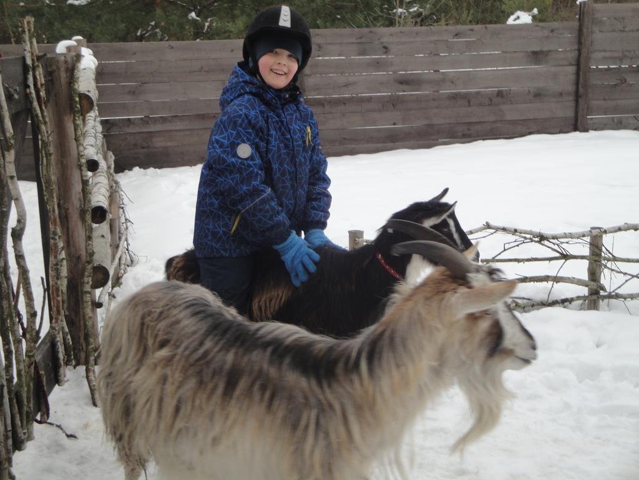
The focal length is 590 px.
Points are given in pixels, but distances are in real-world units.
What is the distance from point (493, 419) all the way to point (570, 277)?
2682mm

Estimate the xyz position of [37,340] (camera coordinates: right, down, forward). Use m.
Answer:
(-1.36, 0.49, 2.87)

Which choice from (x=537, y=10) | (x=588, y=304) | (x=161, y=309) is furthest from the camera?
(x=537, y=10)

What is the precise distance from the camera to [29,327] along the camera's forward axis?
275 cm

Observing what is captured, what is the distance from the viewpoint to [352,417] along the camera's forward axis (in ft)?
6.40

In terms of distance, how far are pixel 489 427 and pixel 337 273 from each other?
46.8 inches

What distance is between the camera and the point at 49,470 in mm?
2844

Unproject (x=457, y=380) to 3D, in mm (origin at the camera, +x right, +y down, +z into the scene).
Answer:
(484, 493, 2092)

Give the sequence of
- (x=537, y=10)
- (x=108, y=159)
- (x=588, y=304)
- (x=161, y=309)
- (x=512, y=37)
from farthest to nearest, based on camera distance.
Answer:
(x=537, y=10) > (x=512, y=37) > (x=108, y=159) > (x=588, y=304) > (x=161, y=309)

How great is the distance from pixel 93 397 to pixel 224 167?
1.67 m

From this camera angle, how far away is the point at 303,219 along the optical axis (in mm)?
3387

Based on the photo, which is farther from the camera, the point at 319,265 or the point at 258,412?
the point at 319,265

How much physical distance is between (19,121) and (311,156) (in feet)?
4.88

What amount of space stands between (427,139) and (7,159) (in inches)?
325

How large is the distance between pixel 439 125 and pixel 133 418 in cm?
852

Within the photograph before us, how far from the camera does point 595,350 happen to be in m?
3.90

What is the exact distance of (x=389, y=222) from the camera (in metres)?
2.69

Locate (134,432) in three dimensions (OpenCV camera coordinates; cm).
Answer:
(-72, 75, 232)

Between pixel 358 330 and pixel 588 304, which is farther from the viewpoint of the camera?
pixel 588 304

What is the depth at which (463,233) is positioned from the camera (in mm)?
3160

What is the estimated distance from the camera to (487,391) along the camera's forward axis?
2.12 m

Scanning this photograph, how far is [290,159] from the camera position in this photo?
3.06 metres

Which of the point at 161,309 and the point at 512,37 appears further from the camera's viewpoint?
the point at 512,37
